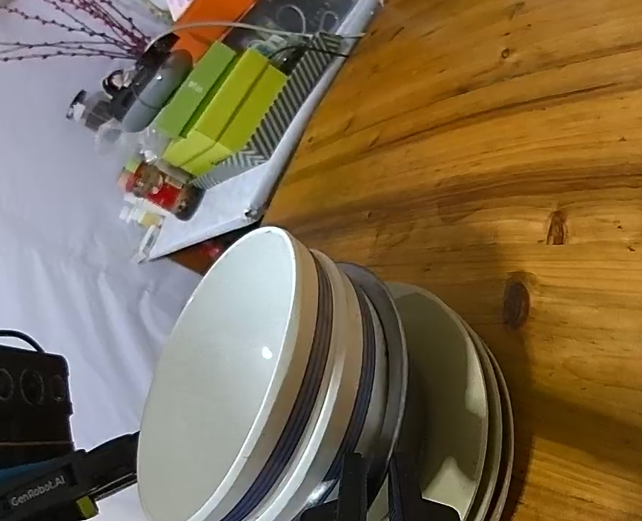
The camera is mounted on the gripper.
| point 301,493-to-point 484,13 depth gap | 9.0 inches |
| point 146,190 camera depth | 30.4 inches |
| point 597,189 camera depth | 6.9 inches |
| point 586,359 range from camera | 5.6 inches |
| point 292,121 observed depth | 23.5 inches |
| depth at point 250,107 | 23.9 inches |
